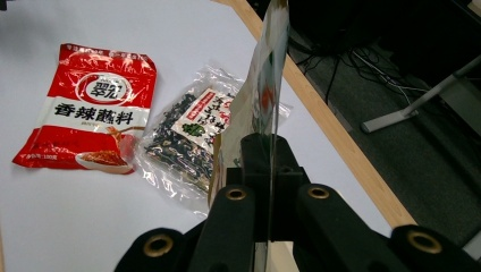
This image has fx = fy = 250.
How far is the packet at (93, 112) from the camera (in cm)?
37.3
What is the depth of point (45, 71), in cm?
40.8
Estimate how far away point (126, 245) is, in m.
0.313
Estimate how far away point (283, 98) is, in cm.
51.3
